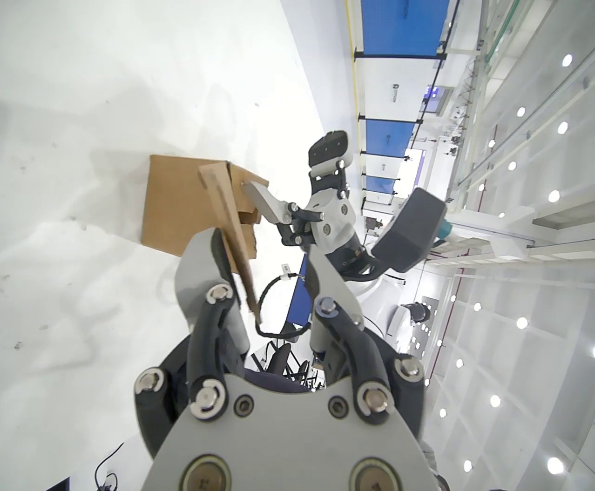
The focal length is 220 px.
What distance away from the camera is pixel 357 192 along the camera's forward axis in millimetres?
5745

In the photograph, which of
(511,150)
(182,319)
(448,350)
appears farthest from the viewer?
(448,350)

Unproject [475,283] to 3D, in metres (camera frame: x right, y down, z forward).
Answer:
(4.248, 0.907, 5.271)

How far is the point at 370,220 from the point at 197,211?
671.7cm

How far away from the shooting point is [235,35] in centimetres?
23.9

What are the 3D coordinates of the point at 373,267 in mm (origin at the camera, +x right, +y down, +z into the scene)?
(81, 24, 241)

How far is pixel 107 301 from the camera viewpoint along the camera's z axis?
0.18 metres

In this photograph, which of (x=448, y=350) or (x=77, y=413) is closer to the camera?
(x=77, y=413)

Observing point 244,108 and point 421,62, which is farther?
point 421,62

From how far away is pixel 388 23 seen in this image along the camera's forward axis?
243.2 centimetres

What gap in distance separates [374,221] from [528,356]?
425.0 cm

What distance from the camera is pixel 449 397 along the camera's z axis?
5018mm

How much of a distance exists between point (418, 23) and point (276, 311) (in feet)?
11.28

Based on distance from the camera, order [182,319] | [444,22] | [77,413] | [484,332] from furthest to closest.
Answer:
[484,332], [444,22], [182,319], [77,413]

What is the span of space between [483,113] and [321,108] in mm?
5262

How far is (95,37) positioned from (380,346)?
0.24 metres

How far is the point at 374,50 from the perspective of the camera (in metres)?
2.81

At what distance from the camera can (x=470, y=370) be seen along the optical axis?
15.289 ft

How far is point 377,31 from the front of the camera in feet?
8.37

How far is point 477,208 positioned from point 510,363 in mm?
3354

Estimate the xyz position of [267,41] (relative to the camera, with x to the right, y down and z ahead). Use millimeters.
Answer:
(-41, -276, 292)

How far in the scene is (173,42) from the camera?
0.18m

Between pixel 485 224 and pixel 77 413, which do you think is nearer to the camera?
pixel 77 413
